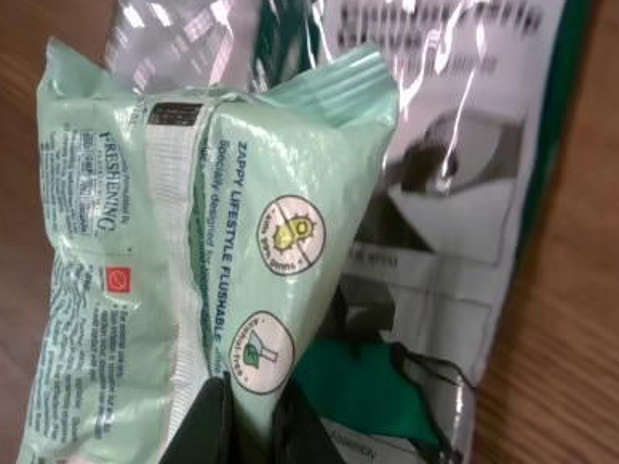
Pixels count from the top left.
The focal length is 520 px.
hey which is further back, the surface at (34, 69) or the surface at (255, 436)
surface at (34, 69)
Next: depth of the surface at (175, 309) minus depth of the surface at (259, 124). Use inches.
0.9
Which is at less depth: the surface at (295, 332) or the surface at (112, 306)?
surface at (295, 332)
What is the distance between the camera and the surface at (440, 434) (inches)?
5.0
Now find how far the surface at (295, 332) is from the surface at (175, 309). Use inches.
1.5
